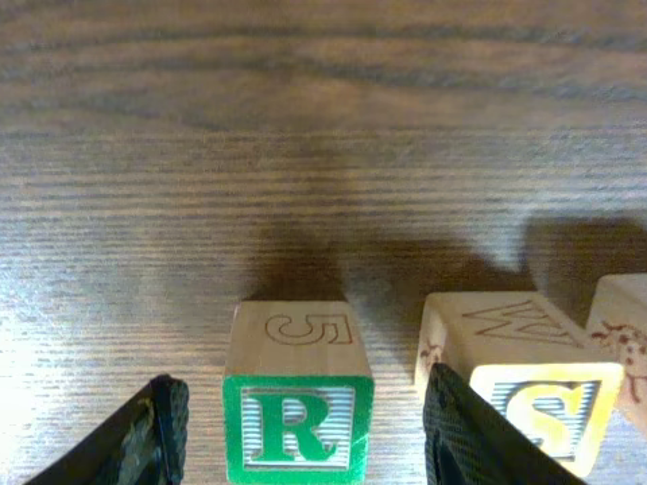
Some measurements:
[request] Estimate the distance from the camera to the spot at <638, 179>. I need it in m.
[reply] 0.110
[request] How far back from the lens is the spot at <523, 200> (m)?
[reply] 0.109
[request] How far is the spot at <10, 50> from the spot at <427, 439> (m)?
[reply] 0.122
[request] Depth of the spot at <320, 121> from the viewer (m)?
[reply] 0.099
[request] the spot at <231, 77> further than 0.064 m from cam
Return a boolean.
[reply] true
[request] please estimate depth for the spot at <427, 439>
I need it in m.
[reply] 0.094
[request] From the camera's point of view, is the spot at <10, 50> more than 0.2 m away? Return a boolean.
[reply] false
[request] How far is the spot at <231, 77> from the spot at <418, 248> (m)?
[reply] 0.060
